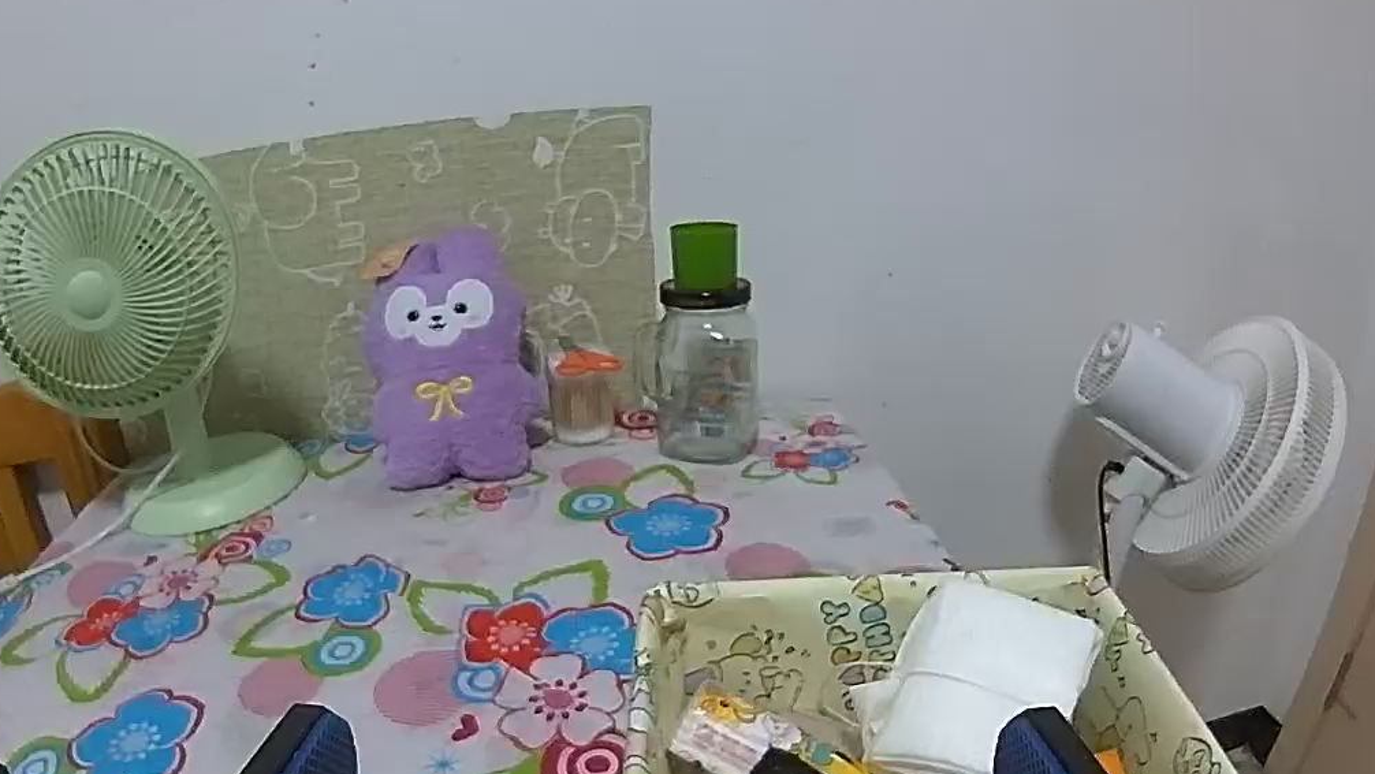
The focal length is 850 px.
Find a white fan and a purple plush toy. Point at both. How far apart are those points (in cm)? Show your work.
White fan: at (1237, 431), depth ≈ 67.0 cm
Purple plush toy: at (455, 394), depth ≈ 64.6 cm
Gap in the image plane ≈ 70.6 cm
Depth gap = 67.0 - 64.6 = 2.4 cm
Straight-line distance = √(gap in the image plane² + depth gap²) = √(70.6² + 2.4²) = 70.6 cm
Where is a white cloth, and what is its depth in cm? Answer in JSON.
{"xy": [987, 654], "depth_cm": 28.2}
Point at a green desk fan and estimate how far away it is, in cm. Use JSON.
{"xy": [105, 264], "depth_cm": 47.1}
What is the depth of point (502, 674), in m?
0.45
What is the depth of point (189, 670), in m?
0.44
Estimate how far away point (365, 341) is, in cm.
68.0
